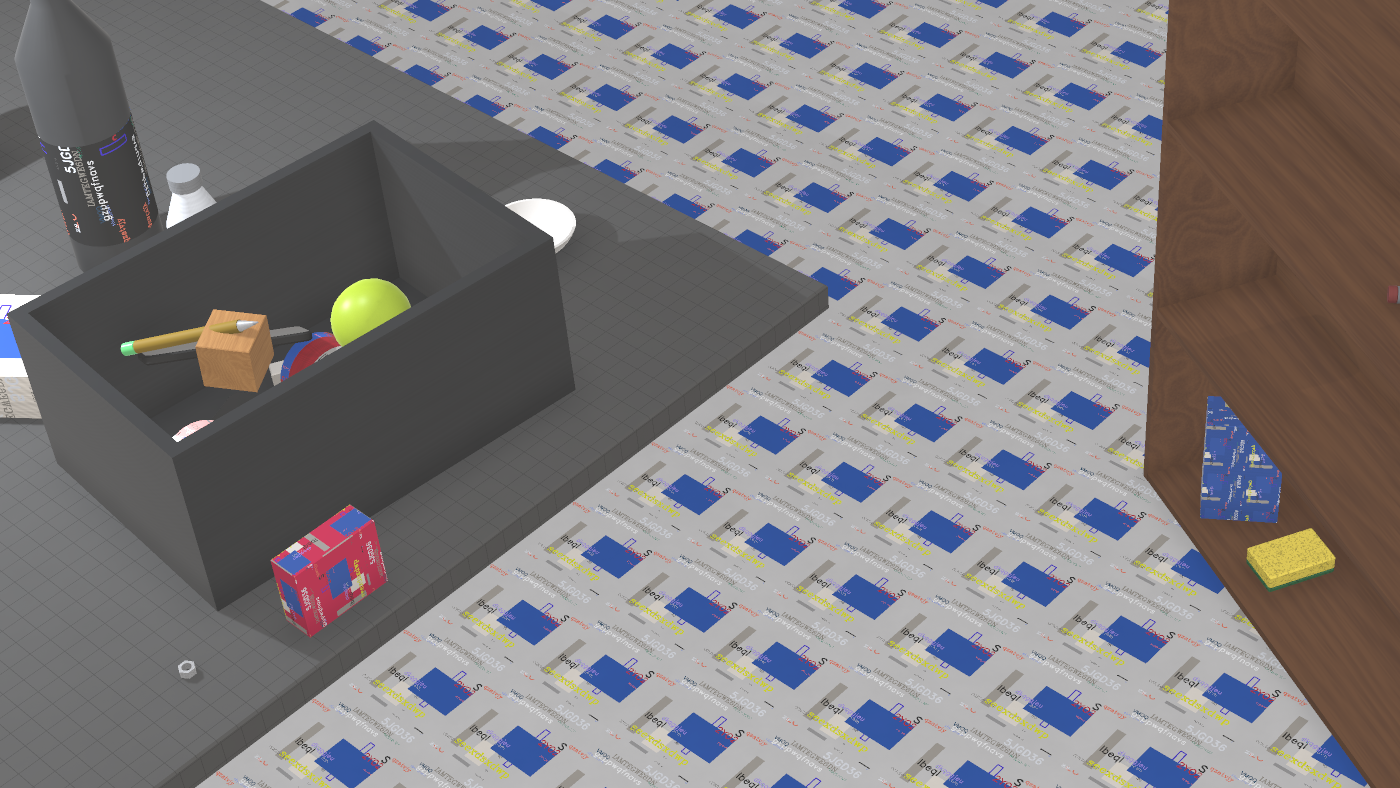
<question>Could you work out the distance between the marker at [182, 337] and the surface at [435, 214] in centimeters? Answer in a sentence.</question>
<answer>They're about 27 cm apart.</answer>
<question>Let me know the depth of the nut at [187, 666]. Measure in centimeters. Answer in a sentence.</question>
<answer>Its depth is about 195 cm.</answer>
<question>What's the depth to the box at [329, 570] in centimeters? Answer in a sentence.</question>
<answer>The depth is 195 cm.</answer>
